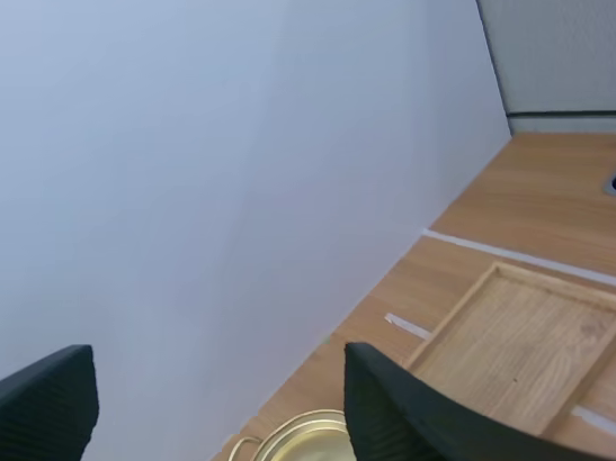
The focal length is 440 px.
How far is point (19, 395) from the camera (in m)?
0.086
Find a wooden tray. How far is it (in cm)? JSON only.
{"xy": [526, 341], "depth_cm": 48.9}
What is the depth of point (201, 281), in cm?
52.7
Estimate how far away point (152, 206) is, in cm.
47.0
